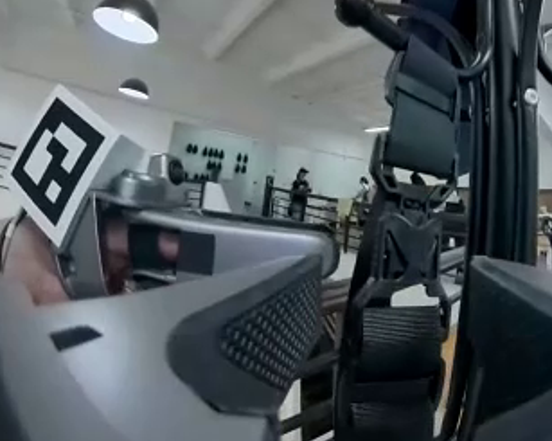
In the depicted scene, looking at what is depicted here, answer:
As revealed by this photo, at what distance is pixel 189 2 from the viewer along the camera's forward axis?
3.035 metres

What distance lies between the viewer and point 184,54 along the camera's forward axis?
14.983 ft

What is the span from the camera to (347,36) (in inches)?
115.89

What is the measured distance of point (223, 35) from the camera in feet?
12.457

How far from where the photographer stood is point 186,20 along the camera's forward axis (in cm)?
351.0

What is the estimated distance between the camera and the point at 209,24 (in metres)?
3.528

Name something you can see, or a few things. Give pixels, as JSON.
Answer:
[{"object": "buckled strap", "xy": [392, 395]}]

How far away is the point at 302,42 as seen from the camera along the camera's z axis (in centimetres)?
341.5
